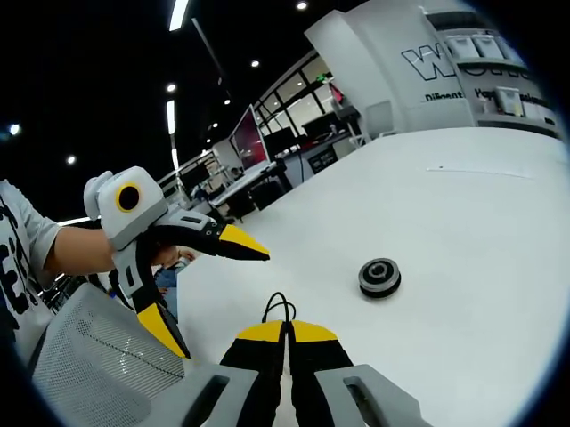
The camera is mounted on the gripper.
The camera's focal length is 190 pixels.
Operator: Work out how far the surface at (128, 174) is from the camera's viewpoint.
A. 0.127 meters B. 0.034 meters C. 0.066 meters
Robot: A.
Operator: What's the 3D distance the surface at (128, 174) to the surface at (175, 210)?
A. 0.137 meters B. 0.264 meters C. 0.508 meters D. 0.071 meters
Robot: D.
Operator: Looking at this photo, would you say the surface at (291, 92) is nearer to the camera than the surface at (175, 210)?
A. Yes B. No
Robot: B.
